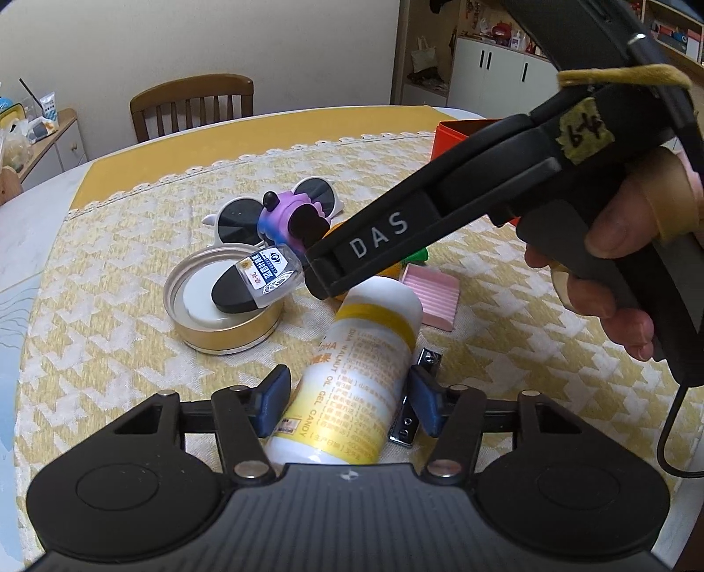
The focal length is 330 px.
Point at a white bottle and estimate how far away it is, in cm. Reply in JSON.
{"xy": [338, 418], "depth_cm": 11.8}
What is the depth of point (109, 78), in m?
0.70
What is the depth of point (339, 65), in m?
1.11
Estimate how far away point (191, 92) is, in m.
0.85
